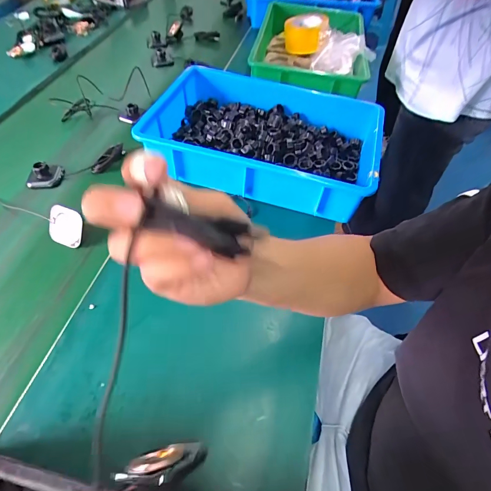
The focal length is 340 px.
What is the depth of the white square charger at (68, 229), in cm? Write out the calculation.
Endpoints: (66, 206), (66, 246)
Actual size ≈ 6.3 cm
Apparent size = 246 - 206 = 40 px
Depth = focal length × actual size / apparent size = 340 × 6.3 / 40 = 53.5 cm
